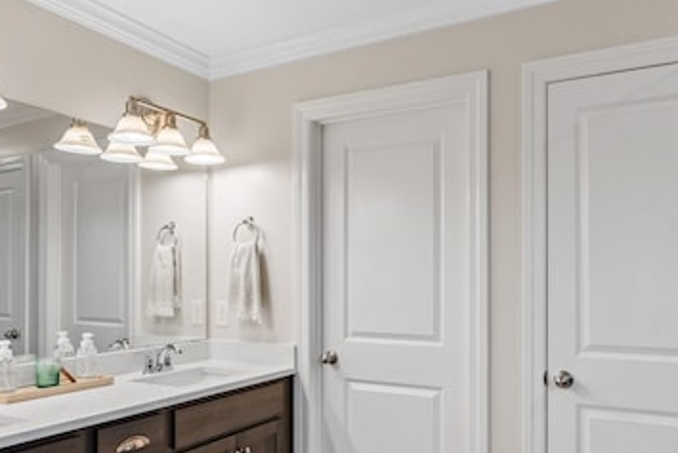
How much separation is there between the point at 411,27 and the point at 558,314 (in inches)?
52.4

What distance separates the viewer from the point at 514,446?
2.08 m

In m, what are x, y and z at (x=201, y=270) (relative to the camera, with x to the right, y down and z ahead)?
(-0.69, 0.24, 2.92)

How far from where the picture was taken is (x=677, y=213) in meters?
1.88

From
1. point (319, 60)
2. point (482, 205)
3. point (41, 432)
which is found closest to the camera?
point (41, 432)

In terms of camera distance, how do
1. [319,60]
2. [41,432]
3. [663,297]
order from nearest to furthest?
[41,432], [663,297], [319,60]

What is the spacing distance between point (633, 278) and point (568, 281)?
22 centimetres

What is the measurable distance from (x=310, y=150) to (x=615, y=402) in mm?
1677

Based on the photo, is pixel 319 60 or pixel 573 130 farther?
pixel 319 60

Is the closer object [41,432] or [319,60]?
[41,432]

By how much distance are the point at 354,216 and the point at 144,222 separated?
3.25 ft

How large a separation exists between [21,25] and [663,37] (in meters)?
2.31

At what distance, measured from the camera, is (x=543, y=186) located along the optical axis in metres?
2.10

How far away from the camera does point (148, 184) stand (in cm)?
277

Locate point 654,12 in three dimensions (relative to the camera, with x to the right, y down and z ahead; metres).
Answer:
(1.10, -0.74, 1.99)

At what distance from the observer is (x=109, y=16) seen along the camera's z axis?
8.36 ft

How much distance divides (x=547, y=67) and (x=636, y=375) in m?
1.17

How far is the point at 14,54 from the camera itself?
88.5 inches

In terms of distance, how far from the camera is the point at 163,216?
2827mm

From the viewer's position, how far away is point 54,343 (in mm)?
2304

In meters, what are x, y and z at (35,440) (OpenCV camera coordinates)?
(-0.84, 0.60, 1.58)

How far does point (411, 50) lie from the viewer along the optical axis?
2.48m
